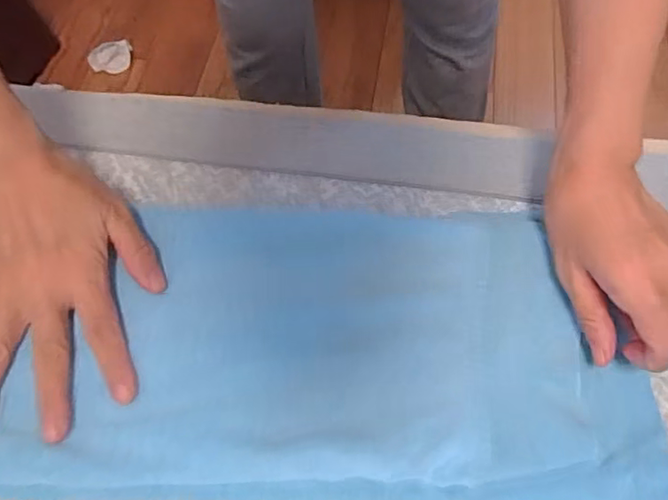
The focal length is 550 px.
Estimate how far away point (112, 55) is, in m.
1.171
